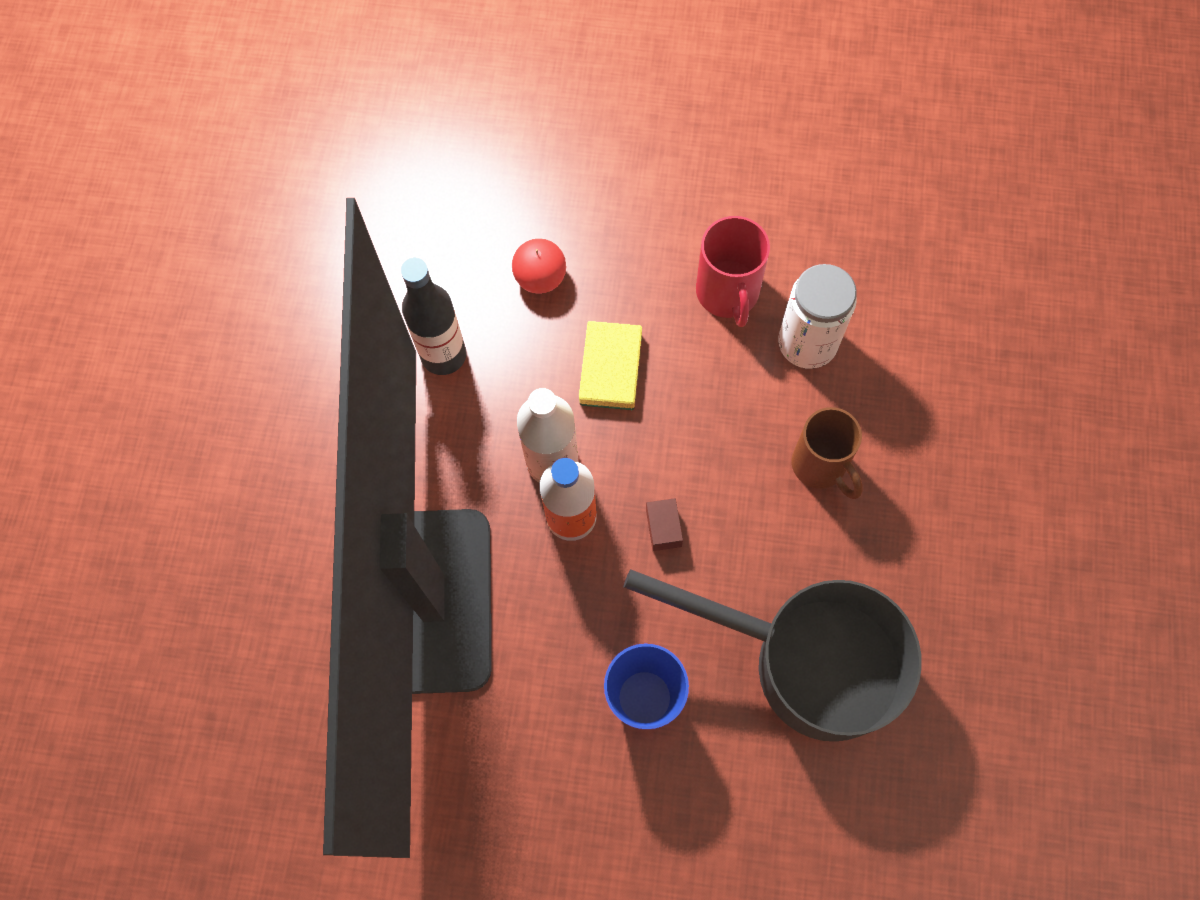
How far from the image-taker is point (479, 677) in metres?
1.40

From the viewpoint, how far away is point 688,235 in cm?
159.3

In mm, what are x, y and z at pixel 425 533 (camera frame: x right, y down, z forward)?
(-211, 101, 1455)

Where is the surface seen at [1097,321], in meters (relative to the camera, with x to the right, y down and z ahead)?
(0.639, -0.165, 1.542)

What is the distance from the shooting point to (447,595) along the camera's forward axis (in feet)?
4.69

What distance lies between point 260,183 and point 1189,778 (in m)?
1.37

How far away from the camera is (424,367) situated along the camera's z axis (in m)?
1.54

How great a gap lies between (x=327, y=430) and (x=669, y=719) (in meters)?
0.57

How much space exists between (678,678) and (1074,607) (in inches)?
19.18

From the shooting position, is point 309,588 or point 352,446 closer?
point 352,446

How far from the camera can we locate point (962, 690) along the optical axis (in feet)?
4.57

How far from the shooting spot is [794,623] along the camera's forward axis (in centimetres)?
141.8

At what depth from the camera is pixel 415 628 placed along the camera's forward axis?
1.42 m

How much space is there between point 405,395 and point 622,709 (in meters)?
0.44

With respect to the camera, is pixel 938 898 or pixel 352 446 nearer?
pixel 352 446

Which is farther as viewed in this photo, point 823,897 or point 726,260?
point 726,260

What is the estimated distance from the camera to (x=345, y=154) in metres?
1.64
